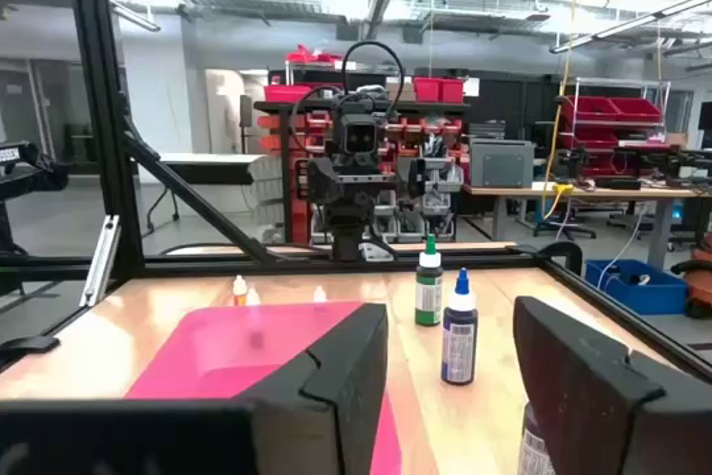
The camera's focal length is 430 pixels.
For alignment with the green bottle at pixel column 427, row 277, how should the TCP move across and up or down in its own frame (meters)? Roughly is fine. 0.01 to the right, 0.18 down
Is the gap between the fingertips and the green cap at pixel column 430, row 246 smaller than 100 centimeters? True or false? True
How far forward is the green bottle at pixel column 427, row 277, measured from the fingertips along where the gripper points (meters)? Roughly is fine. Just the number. 0.40
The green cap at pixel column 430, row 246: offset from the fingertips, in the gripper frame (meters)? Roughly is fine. 0.02 to the right, 0.15 down, 0.42 forward
